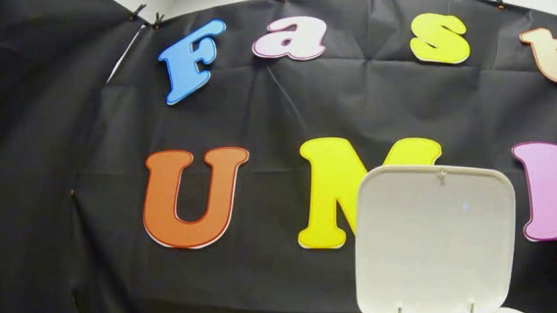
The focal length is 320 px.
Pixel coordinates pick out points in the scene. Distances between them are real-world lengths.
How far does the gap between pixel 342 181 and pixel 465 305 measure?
17.47 inches

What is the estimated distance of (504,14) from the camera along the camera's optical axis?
31.95 inches

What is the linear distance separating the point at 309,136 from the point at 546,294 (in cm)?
74.2

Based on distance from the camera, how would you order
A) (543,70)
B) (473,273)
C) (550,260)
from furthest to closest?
(543,70)
(550,260)
(473,273)

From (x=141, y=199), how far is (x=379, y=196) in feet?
2.193

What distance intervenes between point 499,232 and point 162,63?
1047 millimetres

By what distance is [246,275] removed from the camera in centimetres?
63.5

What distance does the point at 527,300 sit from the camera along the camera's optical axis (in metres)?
0.483

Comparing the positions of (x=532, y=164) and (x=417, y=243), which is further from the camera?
(x=532, y=164)

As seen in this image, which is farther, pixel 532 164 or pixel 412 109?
pixel 412 109

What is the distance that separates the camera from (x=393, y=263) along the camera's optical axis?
11.00 inches

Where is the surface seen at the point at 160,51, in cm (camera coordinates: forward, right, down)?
(99.7, -43.8, -43.3)

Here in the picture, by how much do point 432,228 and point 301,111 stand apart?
1.820 ft

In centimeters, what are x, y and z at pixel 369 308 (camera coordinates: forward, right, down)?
(27.0, 8.6, 17.3)

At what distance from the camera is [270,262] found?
0.636 m

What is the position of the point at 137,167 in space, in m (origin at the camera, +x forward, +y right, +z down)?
(0.815, -0.397, 0.008)

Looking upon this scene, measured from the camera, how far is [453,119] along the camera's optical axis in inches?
27.55

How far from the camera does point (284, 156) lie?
73.5 centimetres

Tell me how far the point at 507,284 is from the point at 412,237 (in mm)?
129

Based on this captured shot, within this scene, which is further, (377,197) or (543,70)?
(543,70)

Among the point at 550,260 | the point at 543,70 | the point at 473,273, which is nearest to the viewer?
the point at 473,273

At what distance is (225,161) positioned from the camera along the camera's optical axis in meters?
0.761

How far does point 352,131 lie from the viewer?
0.735 metres
